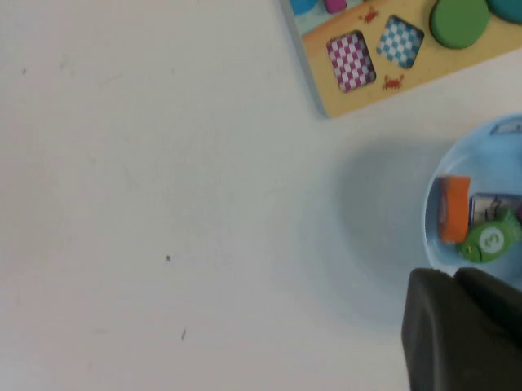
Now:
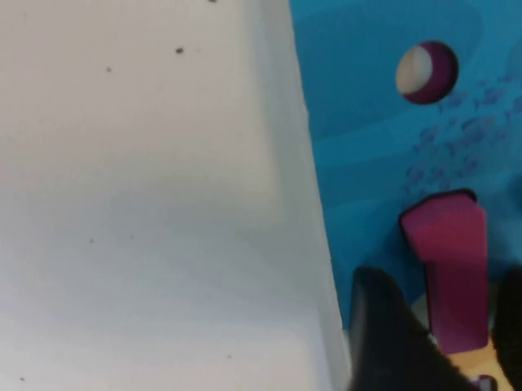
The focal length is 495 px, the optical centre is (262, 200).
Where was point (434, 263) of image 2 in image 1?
out of view
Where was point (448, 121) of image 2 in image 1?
out of view
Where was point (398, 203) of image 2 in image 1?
out of view
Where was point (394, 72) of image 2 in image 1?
out of view
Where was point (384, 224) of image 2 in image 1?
out of view
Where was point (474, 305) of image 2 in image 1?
out of view
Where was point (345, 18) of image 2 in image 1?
out of view
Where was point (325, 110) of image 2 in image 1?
out of view
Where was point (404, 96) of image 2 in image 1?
out of view
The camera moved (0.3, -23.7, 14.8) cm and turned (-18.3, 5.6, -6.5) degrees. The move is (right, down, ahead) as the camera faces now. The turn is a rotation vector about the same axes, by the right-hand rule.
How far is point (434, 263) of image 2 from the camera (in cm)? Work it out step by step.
Match in image 1: out of view, so can't triangulate
Depth by eye ≈ 10.3 cm
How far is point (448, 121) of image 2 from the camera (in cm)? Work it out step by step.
Match in image 1: out of view, so can't triangulate
Depth by eye ≈ 9.9 cm
